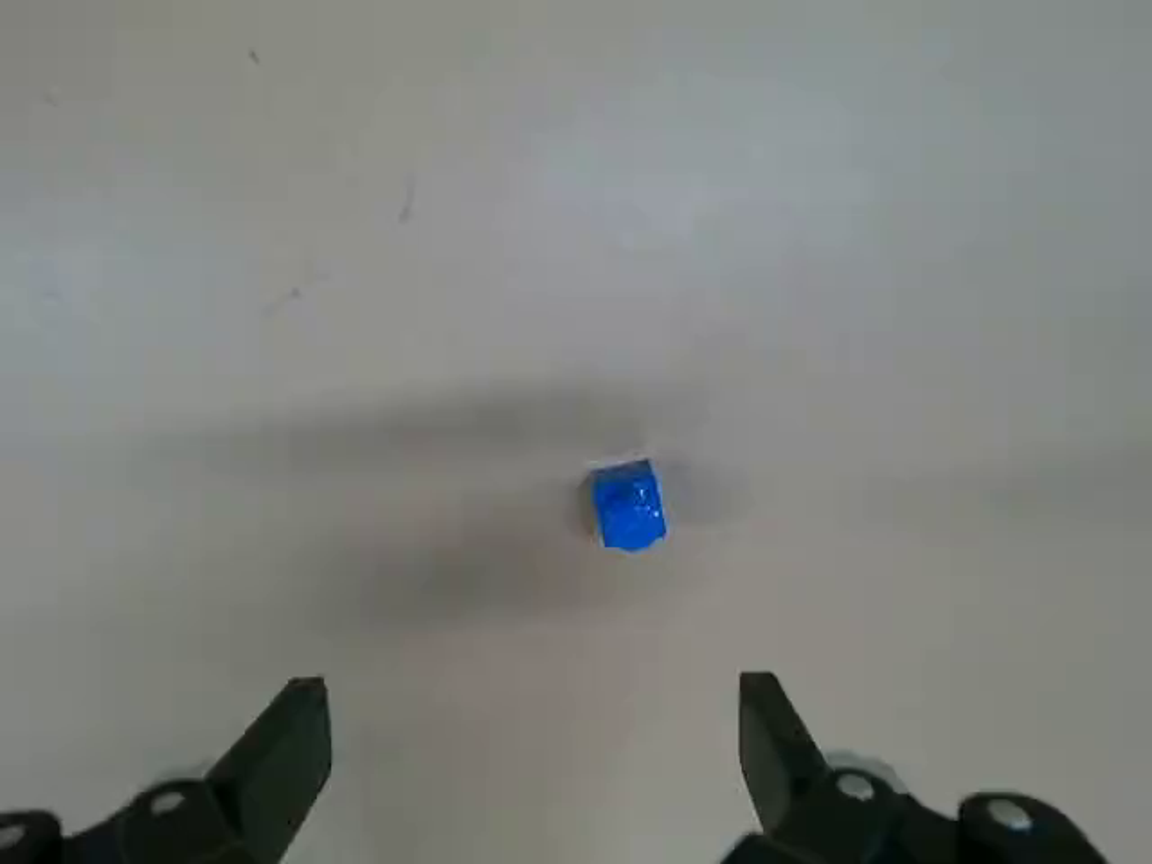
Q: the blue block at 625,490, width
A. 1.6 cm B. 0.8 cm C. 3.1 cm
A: C. 3.1 cm
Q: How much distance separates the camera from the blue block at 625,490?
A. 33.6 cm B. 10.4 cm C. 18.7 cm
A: A. 33.6 cm
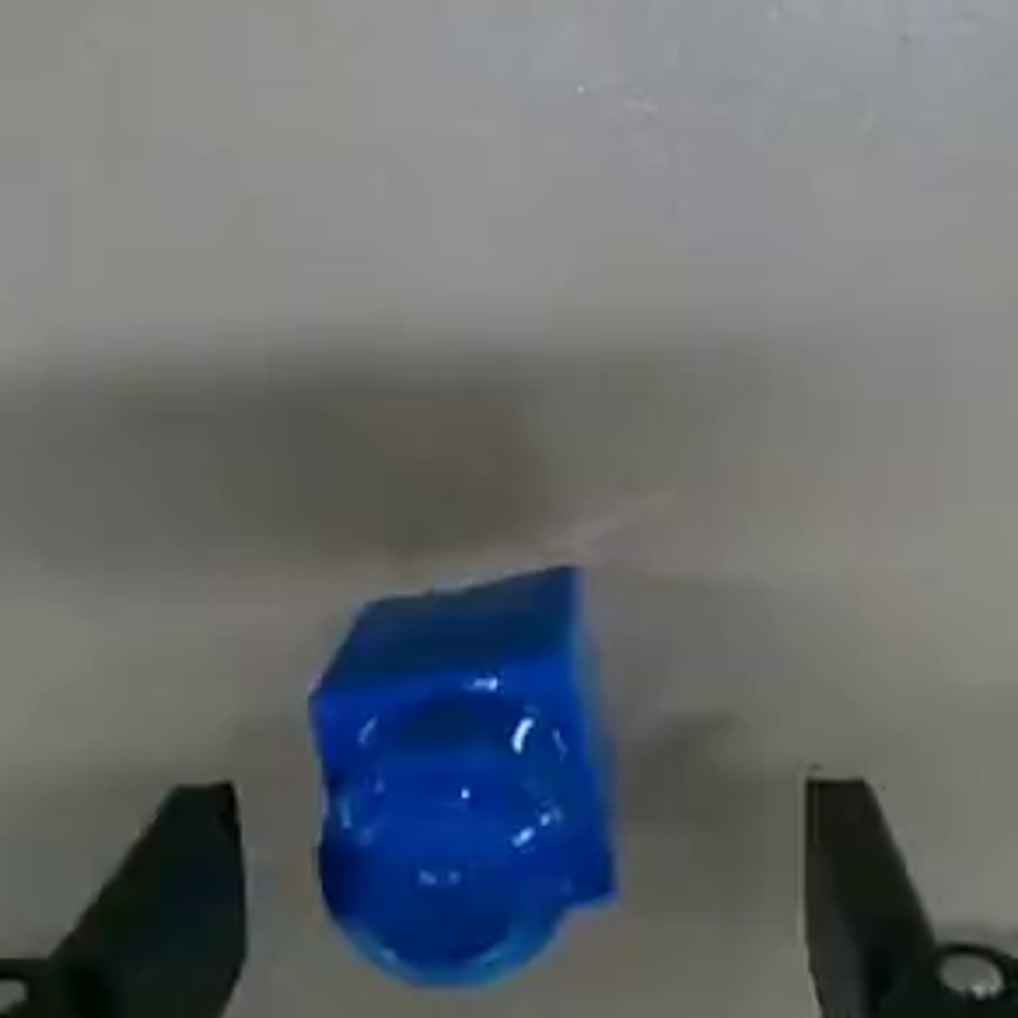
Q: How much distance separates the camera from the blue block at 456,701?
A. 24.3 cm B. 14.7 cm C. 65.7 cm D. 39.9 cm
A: B. 14.7 cm
